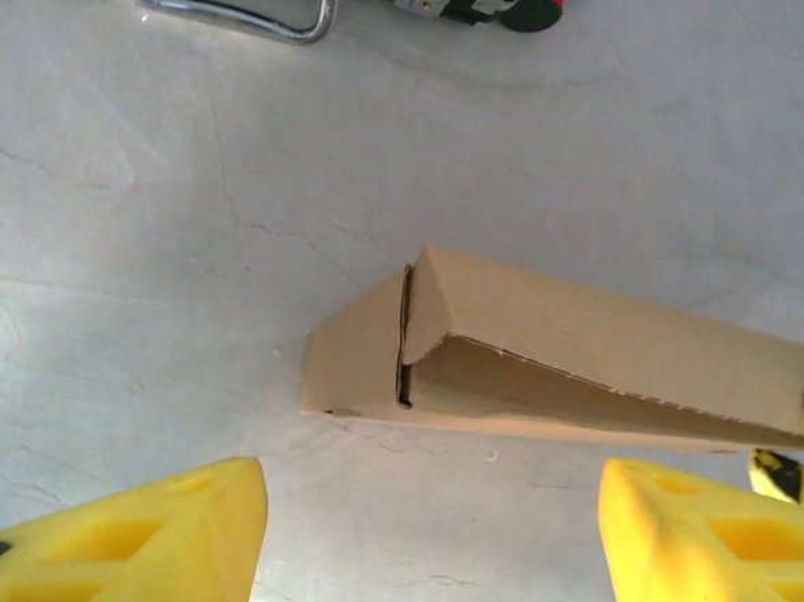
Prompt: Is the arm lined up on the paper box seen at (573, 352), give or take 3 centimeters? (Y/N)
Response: N

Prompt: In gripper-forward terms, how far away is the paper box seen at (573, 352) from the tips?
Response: 2.4 inches

